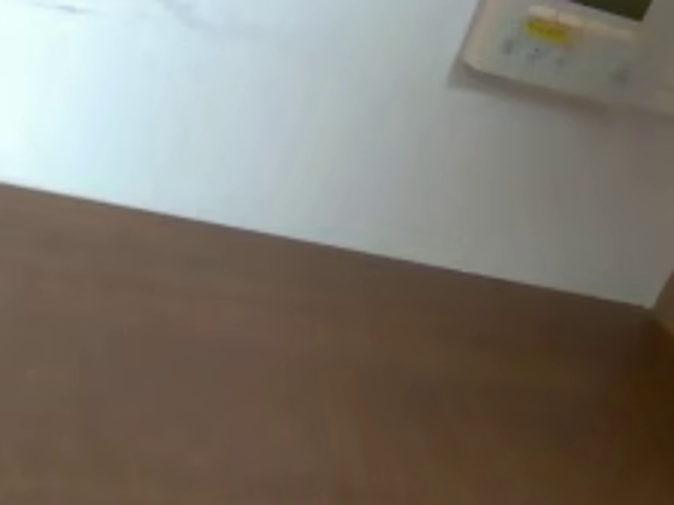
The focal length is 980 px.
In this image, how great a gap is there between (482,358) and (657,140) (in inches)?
9.39

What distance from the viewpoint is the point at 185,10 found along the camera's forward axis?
59.6cm

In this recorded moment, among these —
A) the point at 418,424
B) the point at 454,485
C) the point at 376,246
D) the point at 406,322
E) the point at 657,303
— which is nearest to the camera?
the point at 454,485

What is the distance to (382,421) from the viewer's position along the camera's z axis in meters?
0.500

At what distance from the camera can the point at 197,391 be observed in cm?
46.5

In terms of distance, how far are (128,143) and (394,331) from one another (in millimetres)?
204

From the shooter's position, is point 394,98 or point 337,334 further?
point 394,98

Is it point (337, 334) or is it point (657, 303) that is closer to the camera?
point (337, 334)

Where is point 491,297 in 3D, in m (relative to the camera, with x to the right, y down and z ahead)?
(0.106, 0.033, 0.706)

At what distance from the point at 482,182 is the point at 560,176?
6.0 centimetres

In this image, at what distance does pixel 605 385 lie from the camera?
63.9cm

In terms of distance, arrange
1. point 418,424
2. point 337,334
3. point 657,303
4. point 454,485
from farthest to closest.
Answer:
point 657,303, point 337,334, point 418,424, point 454,485

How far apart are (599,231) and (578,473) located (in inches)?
10.99

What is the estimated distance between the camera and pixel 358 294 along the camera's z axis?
63.2cm

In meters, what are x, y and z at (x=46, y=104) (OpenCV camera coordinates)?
(-0.178, -0.091, 0.593)

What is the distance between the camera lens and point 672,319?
788mm

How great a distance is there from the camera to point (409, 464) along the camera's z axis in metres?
0.473

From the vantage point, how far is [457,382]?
22.44 inches

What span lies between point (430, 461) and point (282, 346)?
10.6 cm

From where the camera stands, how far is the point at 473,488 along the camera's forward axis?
0.474 m

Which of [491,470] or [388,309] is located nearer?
[491,470]

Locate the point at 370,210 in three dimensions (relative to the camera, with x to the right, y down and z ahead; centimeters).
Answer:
(2.1, -2.8, 69.4)

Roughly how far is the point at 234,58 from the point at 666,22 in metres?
0.295
